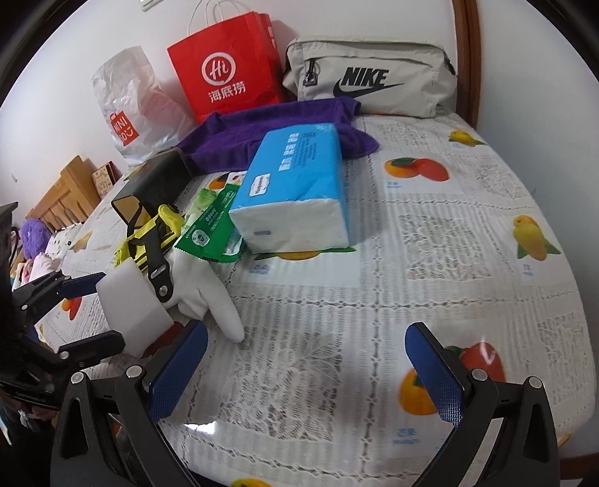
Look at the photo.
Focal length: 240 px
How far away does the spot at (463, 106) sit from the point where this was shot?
45.5 centimetres.
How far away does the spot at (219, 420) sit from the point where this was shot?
12.0 centimetres.
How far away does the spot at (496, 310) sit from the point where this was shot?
12.7 centimetres.
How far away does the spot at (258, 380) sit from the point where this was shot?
13.8 centimetres.
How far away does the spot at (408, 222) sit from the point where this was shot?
20.3 centimetres.
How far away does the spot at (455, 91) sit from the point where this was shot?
43.4 centimetres.
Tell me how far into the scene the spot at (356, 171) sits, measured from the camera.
27.2 centimetres.
